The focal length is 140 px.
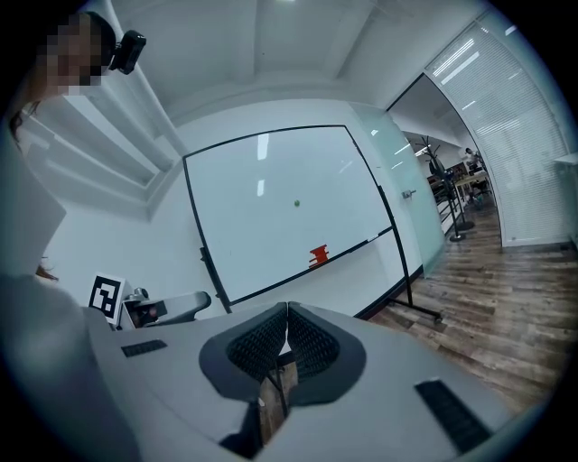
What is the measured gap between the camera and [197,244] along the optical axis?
0.918 meters

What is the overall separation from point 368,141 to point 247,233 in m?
1.737

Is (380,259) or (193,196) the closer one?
(193,196)

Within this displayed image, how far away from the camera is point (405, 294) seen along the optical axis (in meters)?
1.147

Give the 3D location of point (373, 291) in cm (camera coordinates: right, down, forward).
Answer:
(80.2, 54.5, 112.7)

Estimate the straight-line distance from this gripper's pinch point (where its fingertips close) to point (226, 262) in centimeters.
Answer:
62.5

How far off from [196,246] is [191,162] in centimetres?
59.4

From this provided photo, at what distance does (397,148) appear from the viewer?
4.469ft

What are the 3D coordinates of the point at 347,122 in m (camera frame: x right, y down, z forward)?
(0.692, -1.338, 1.290)

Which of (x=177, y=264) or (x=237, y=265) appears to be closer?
(x=237, y=265)

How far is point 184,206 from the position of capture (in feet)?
3.034

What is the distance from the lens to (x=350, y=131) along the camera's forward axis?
128.1 cm

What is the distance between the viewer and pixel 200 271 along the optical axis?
89.9 cm

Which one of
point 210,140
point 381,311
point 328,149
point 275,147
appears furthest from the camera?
point 381,311

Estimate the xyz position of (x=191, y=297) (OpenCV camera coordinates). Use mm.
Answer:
(-140, 91, 160)

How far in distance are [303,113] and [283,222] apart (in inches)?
53.43

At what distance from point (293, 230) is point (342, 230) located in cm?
30.0

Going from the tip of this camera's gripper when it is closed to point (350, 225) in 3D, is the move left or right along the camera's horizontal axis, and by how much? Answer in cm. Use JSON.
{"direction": "right", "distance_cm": 38.8}

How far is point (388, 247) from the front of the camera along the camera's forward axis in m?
1.211

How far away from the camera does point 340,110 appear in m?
1.301

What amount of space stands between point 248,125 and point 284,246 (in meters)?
1.215

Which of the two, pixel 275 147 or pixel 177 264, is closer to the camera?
pixel 275 147

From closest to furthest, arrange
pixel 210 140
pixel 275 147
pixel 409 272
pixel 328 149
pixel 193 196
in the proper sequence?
pixel 193 196 → pixel 275 147 → pixel 328 149 → pixel 210 140 → pixel 409 272

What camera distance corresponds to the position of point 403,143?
141.2 centimetres

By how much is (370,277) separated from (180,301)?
1.377 metres

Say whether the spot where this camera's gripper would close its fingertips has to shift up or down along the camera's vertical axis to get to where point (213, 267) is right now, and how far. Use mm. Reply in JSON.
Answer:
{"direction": "down", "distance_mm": 116}

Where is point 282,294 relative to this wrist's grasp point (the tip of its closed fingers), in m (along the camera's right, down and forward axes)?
(-0.046, 0.400, 0.861)
